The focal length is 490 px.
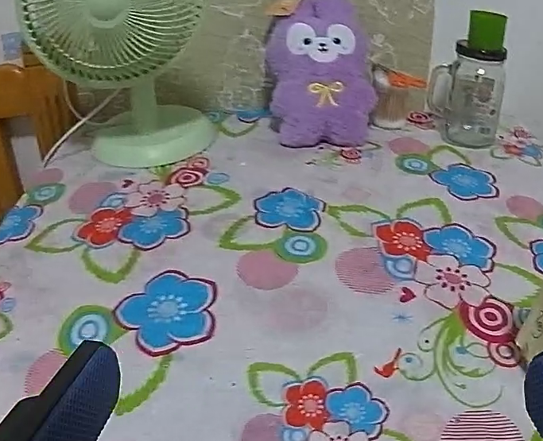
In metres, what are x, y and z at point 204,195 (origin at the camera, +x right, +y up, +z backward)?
(-0.074, 0.028, -0.536)

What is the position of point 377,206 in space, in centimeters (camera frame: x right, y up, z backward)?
(11.1, 1.4, -50.9)

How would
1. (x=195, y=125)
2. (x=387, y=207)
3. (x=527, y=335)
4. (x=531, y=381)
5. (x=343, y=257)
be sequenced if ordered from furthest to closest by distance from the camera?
1. (x=195, y=125)
2. (x=387, y=207)
3. (x=343, y=257)
4. (x=527, y=335)
5. (x=531, y=381)

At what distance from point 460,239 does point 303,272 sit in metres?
0.16

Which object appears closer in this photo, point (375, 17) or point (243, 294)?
point (243, 294)

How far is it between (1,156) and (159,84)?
12.14 inches

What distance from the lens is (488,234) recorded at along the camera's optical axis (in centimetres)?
46.0

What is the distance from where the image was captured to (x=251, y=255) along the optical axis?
44.2 cm

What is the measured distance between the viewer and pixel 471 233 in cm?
46.4

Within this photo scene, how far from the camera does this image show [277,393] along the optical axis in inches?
12.39

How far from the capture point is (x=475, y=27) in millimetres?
560

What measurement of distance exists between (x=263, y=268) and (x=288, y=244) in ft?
0.14

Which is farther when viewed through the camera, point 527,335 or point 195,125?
point 195,125

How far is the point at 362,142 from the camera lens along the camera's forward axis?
63.4 cm

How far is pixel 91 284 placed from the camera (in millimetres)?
409

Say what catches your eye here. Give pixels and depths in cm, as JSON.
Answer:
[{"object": "flowered tablecloth", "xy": [281, 287], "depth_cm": 40.6}]

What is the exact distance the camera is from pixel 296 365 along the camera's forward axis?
33.5 centimetres

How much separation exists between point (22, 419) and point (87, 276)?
1.173 ft
